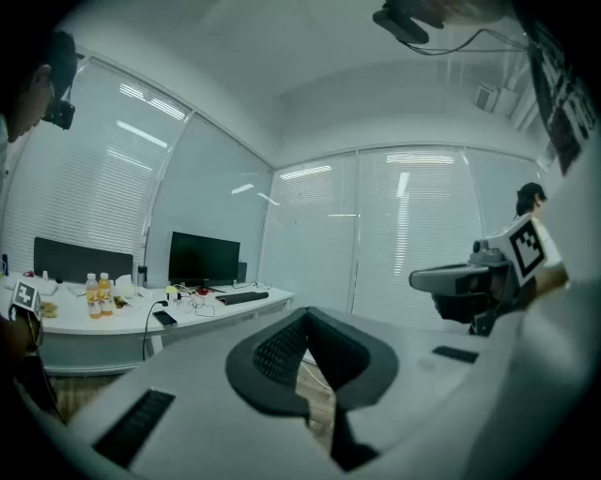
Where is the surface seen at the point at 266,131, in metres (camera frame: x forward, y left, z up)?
(1.709, 0.510, 1.547)

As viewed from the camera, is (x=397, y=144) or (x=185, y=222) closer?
(x=185, y=222)

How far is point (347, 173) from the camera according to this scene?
139.4 cm

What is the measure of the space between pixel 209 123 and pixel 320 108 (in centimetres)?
162.7

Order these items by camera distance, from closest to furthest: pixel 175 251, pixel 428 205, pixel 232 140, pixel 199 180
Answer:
pixel 175 251 < pixel 428 205 < pixel 199 180 < pixel 232 140

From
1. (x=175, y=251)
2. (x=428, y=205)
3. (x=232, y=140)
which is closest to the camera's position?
(x=175, y=251)

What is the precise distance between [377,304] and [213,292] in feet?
4.645

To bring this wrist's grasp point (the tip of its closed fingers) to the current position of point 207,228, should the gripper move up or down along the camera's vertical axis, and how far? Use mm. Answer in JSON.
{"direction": "up", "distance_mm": 162}

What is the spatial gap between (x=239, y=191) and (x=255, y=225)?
0.455m

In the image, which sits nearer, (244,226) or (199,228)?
(199,228)

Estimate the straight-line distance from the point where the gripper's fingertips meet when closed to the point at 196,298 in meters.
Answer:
1.151

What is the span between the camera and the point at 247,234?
5.335 feet

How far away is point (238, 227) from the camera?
1.520 m

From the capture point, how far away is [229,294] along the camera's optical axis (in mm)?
1093

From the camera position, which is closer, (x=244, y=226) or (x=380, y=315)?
(x=380, y=315)

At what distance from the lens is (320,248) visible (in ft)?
4.668

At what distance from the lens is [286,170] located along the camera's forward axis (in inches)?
71.49

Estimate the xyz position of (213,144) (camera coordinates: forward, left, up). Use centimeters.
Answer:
(114.5, 89.6, 96.6)

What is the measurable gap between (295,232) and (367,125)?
5.164ft

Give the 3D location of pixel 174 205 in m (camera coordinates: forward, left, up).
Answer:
(0.926, 1.058, 0.282)

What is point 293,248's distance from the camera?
157.7 cm

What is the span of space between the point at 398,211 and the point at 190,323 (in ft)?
5.548

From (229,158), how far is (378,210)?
162.1 centimetres

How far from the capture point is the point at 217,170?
1.229m

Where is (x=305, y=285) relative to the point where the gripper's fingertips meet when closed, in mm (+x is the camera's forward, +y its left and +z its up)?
(1331, -30, -426)

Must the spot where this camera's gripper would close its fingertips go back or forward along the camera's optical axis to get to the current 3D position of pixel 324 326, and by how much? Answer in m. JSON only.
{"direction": "back", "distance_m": 0.029}

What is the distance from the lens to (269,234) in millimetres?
1774
